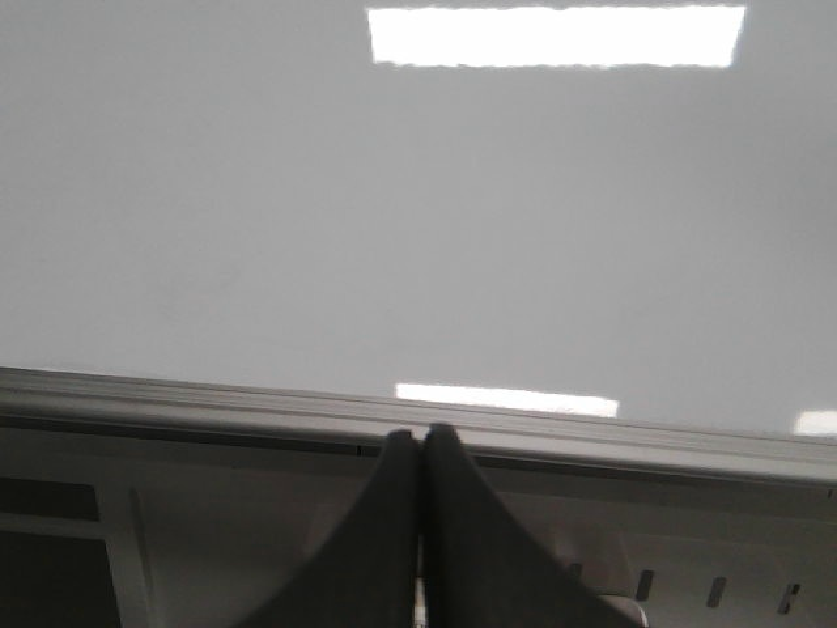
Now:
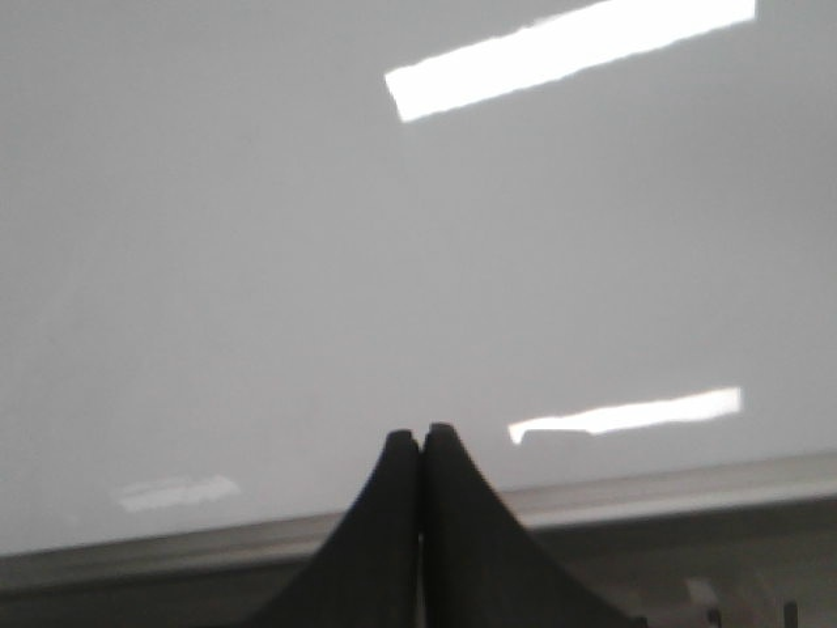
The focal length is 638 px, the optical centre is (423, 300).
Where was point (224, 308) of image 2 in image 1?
[152, 140]
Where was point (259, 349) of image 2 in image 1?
[183, 195]
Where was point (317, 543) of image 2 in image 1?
[199, 411]
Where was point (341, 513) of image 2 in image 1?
[234, 387]
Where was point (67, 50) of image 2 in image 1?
out of view
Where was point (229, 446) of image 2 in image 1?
[124, 290]
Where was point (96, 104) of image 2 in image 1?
out of view
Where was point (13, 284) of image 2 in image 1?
out of view
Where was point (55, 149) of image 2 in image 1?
out of view
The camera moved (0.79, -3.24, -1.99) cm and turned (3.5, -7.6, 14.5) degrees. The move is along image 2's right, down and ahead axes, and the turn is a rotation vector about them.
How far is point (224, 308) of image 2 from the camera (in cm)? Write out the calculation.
Match in image 1: (152, 140)
Lens distortion: small
With the camera's turn undone = (152, 140) rotated by (-3.5, 7.6, -14.5) degrees = (224, 245)
Shift in y = 245 - 308 = -63 px
Pixels from centre = 245 - 300 = -55 px
Depth = (focal length * move down - pixels from centre * move ahead) / shift = (638 * (-3.24) - (-55) * (-1.99)) / (-63) = (-2067.12 - 109.45) / (-63) = -2176.57 / (-63) = 34.5 cm
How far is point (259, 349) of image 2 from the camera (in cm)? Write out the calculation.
Match in image 1: (183, 195)
Lens distortion: small
With the camera's turn undone = (183, 195) rotated by (-3.5, 7.6, -14.5) degrees = (263, 288)
Shift in y = 288 - 349 = -61 px
Pixels from centre = 288 - 300 = -12 px
Depth = (focal length * move down - pixels from centre * move ahead) / shift = (638 * (-3.24) - (-12) * (-1.99)) / (-61) = (-2067.12 - 23.88) / (-61) = -2091 / (-61) = 34.3 cm
